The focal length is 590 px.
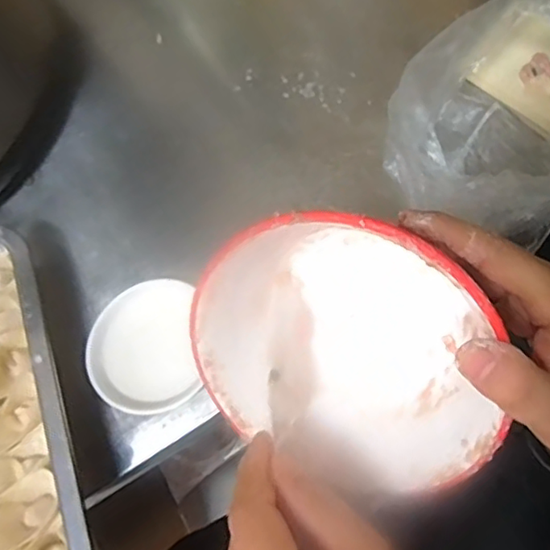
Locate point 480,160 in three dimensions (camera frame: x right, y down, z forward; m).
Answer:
(0.165, -0.092, 0.450)

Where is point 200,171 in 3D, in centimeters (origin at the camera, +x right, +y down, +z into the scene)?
(-5.7, -8.7, 50.5)

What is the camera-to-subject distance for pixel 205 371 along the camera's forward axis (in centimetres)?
31.5

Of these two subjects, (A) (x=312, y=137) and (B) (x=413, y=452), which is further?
(A) (x=312, y=137)

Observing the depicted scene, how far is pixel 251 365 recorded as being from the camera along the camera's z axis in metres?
0.328

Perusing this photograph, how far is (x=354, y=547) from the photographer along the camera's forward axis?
0.259 m

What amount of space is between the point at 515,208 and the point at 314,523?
261 millimetres

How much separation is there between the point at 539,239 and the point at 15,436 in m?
0.387

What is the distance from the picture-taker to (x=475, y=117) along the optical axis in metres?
0.450

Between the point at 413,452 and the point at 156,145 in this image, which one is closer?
the point at 413,452

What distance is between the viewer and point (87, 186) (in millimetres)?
514

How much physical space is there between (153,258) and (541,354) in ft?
1.041

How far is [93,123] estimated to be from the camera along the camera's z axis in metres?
0.533

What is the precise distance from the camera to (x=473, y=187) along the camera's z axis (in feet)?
1.372

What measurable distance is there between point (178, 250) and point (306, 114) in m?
0.153

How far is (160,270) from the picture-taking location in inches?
18.98

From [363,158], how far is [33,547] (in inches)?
13.64

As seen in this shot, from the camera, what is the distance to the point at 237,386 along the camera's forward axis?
1.065 feet

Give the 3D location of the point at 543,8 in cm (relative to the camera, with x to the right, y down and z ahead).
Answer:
(17.4, -17.3, 35.0)

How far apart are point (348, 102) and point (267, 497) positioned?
0.338 m
